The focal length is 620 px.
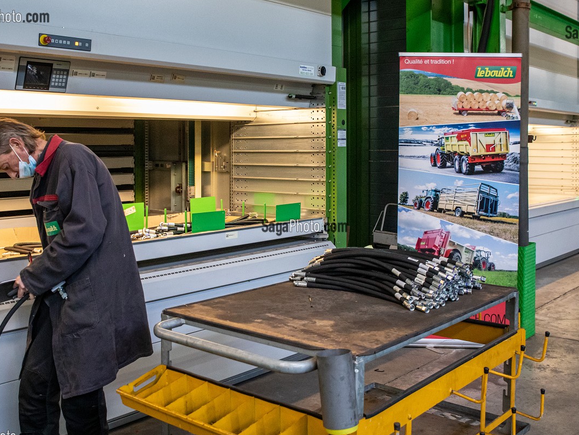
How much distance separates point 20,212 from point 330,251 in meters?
2.21

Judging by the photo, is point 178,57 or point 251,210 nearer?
point 178,57

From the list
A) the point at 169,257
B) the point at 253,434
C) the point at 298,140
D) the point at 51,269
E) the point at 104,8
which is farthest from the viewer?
the point at 298,140

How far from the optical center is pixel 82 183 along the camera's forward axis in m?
2.81

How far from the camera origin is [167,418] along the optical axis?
231cm

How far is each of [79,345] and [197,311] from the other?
2.05 feet

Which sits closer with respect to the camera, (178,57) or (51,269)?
(51,269)

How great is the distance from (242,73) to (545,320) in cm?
386

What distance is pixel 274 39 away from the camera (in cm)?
422

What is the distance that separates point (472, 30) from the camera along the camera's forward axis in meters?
5.72

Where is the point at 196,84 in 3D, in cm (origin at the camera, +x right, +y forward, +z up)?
(-56, 381, 80)

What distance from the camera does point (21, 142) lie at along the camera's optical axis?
284 cm

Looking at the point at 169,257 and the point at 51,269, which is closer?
the point at 51,269

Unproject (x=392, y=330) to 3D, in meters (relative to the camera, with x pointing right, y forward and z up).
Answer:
(0.39, 2.37, -0.43)

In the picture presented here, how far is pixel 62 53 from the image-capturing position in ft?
9.89

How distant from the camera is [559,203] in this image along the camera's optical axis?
820cm

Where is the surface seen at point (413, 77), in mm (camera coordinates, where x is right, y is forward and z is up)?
(963, 4848, 1087)

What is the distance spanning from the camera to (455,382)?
2.57 meters

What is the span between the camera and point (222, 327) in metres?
2.38

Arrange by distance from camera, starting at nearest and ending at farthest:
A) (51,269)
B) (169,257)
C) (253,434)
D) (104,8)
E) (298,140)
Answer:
1. (253,434)
2. (51,269)
3. (104,8)
4. (169,257)
5. (298,140)

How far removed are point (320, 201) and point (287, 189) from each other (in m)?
0.32

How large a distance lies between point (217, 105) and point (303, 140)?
0.70 m

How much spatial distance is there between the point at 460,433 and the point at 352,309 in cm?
98
